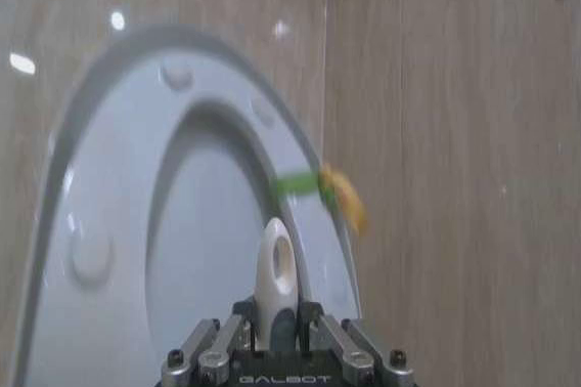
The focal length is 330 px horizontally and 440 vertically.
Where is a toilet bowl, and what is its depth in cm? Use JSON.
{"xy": [175, 137], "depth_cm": 41.2}
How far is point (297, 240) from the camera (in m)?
0.44
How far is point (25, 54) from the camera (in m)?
0.56
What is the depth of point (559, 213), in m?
0.53
